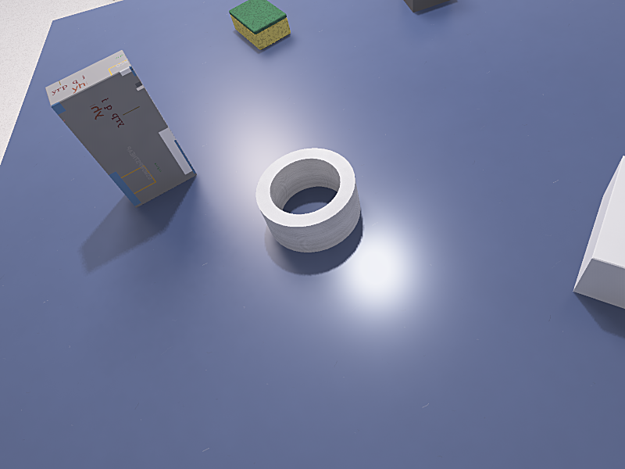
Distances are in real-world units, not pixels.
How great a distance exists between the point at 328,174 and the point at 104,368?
0.309 metres

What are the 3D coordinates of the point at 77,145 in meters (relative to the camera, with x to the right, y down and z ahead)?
(-0.348, -0.131, 0.681)

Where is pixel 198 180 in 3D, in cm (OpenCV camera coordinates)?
(-14.5, -6.9, 58.8)

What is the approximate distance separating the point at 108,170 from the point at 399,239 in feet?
1.105

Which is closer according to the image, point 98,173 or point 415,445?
point 415,445

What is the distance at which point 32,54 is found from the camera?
2.382 metres

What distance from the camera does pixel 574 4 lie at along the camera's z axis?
2.081 ft

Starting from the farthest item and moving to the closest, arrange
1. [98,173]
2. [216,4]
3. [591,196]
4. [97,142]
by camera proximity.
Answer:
[216,4]
[98,173]
[97,142]
[591,196]

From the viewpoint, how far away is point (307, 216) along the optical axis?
0.458m

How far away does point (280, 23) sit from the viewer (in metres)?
0.711

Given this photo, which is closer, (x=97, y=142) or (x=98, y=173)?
(x=97, y=142)

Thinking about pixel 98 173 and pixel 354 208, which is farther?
pixel 98 173

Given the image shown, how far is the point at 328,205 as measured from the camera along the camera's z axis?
1.511 feet

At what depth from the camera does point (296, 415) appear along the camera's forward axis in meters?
0.400

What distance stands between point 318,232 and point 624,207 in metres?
0.267

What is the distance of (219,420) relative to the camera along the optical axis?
0.411m

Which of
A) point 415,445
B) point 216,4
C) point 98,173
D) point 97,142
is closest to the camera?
point 415,445

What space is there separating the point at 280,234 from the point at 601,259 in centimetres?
28.8

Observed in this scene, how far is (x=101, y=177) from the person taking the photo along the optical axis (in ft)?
2.066

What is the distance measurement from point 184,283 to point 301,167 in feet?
0.595

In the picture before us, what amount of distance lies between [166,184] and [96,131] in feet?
0.366

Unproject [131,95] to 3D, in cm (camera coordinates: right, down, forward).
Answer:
(-18.9, -14.5, 48.1)

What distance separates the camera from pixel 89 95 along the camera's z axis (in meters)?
0.460
